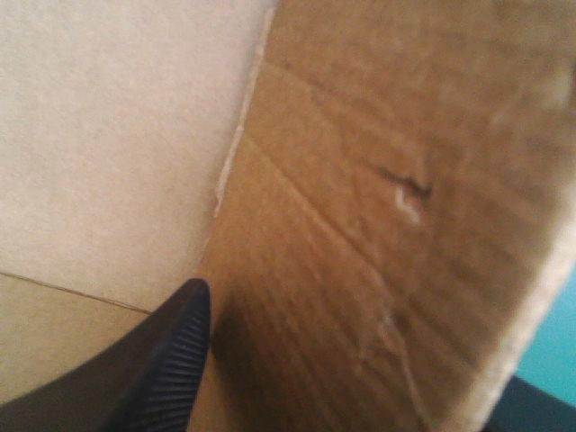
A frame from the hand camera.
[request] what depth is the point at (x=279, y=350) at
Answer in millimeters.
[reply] approx. 93 mm
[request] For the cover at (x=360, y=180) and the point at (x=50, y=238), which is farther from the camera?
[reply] the point at (x=50, y=238)
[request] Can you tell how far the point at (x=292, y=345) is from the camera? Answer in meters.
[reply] approx. 0.089 m
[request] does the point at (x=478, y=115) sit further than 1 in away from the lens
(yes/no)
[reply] yes
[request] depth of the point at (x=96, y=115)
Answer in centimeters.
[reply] approx. 14.9 cm
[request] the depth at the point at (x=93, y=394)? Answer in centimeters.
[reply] approx. 6.8 cm
